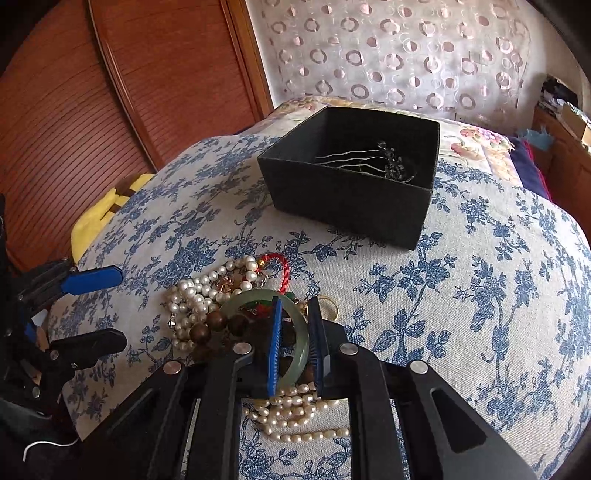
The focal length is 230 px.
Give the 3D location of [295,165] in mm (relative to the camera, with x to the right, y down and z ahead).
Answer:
(1, -58, 150)

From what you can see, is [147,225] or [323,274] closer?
[323,274]

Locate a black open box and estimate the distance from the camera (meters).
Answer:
(355, 174), 0.129 meters

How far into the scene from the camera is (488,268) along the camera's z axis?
0.127 metres

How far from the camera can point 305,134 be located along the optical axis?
8.06 inches

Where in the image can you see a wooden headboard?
(74,92)

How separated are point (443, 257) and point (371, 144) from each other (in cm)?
14.6

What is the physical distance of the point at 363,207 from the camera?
146mm

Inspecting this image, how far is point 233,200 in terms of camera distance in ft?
0.770

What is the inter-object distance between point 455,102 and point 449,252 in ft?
6.491

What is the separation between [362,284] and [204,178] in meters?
0.251

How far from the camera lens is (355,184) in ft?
0.441

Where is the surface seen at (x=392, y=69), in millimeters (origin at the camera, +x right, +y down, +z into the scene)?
(785, -1444, 1272)

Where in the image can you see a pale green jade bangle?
[299,340]

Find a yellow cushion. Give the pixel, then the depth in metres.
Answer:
(107, 207), 0.481 metres

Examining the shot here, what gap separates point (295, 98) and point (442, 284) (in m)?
1.459

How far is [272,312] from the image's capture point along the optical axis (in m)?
0.104

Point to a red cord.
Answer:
(286, 275)

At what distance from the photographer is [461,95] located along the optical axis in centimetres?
111.6

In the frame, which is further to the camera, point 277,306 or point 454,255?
point 454,255

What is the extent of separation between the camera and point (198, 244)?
205 millimetres

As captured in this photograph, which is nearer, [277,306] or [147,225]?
[277,306]
